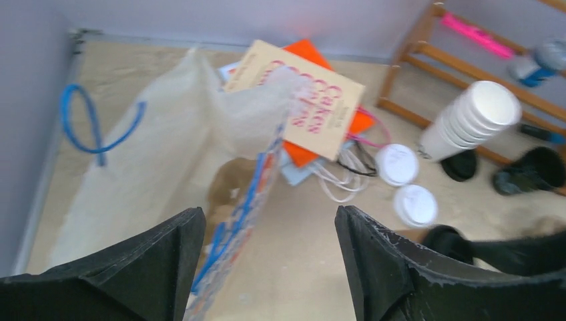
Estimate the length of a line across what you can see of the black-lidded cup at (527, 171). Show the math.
Real span ≈ 7.6 cm
Opposite edges: (526, 153), (530, 191)
Span in the image = √((530 - 526)² + (191 - 153)²) = 38 px
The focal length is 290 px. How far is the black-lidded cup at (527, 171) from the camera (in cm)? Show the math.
Distance = focal length × real span / span in the image = 290 × 7.6 / 38 = 58.0 cm
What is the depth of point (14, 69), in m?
0.47
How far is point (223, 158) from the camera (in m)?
0.56
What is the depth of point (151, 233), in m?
0.10
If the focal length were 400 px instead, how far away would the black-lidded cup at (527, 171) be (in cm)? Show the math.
Distance = focal length × real span / span in the image = 400 × 7.6 / 38 = 80.0 cm
